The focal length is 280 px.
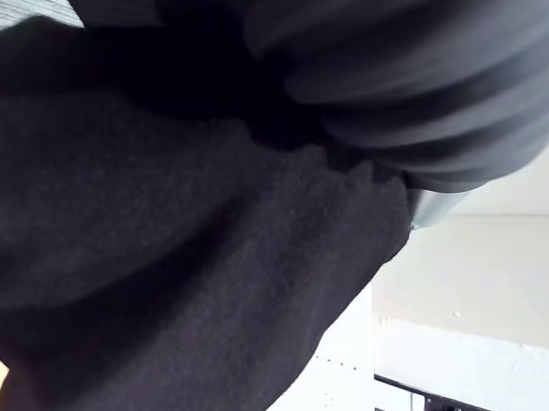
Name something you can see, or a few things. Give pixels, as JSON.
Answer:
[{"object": "black cloth", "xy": [161, 256]}]

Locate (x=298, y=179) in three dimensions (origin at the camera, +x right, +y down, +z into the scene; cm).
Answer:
(0.6, -0.6, 6.8)

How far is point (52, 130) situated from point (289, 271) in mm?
57

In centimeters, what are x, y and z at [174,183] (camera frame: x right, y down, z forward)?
(-2.2, -0.5, 6.2)

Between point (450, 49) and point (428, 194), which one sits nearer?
point (450, 49)

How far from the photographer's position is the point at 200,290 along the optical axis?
6.1 cm

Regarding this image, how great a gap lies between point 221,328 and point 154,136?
45mm

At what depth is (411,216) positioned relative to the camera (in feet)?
0.323

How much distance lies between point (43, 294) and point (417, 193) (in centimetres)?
9.9

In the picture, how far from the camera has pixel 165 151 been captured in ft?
0.203

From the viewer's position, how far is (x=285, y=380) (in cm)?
7.4

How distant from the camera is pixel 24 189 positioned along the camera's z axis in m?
0.052

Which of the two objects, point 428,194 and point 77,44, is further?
point 428,194

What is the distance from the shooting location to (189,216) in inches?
2.47

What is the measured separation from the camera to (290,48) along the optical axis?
58mm

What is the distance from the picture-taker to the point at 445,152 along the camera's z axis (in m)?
0.065
